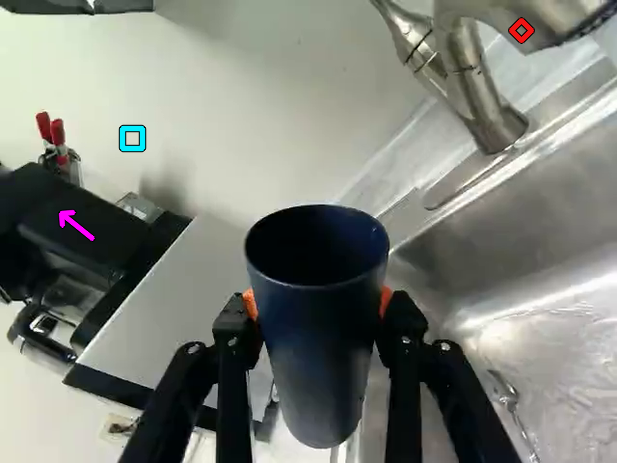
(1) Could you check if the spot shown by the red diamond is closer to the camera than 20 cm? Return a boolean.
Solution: True
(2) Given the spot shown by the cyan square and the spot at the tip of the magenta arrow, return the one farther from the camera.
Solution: It would be the spot shown by the cyan square.
